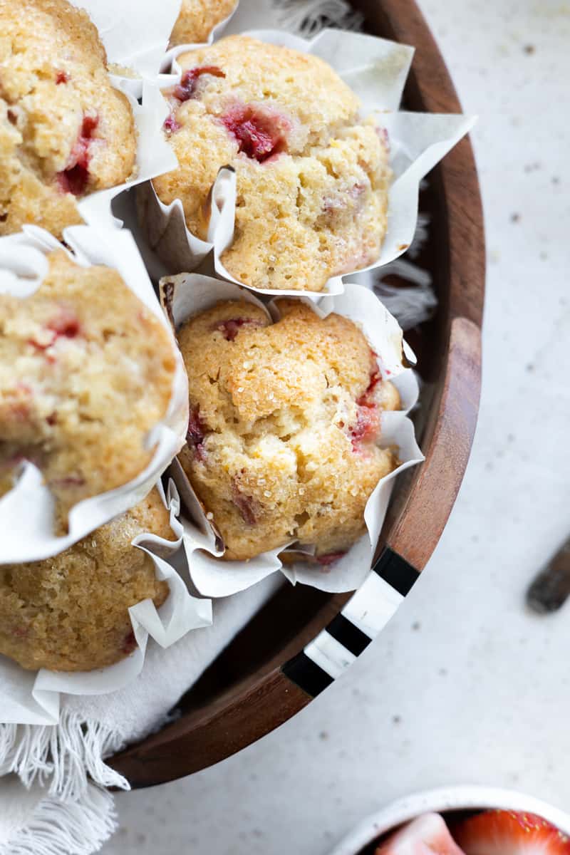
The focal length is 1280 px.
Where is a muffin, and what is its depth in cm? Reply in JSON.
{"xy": [283, 427], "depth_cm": 34.6}
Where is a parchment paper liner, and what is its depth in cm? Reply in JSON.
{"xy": [380, 101], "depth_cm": 38.9}
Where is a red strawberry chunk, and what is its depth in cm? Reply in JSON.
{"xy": [78, 159], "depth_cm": 32.6}
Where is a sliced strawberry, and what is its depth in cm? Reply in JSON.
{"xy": [197, 433], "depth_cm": 35.0}
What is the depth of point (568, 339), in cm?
46.4
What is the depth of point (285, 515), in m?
0.347
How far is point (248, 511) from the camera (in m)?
0.345
